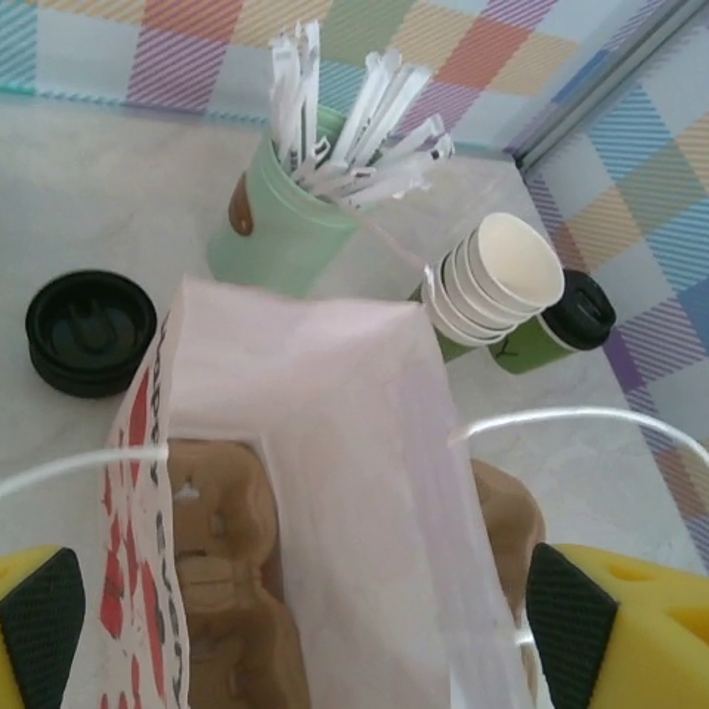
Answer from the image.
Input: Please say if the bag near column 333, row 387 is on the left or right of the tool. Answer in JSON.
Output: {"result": "right"}
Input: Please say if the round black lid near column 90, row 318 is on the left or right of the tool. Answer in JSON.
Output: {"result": "left"}
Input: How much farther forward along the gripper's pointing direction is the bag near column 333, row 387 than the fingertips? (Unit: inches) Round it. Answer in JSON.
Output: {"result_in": 9}
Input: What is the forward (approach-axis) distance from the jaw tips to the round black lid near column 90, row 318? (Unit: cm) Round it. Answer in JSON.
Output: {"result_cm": 33}
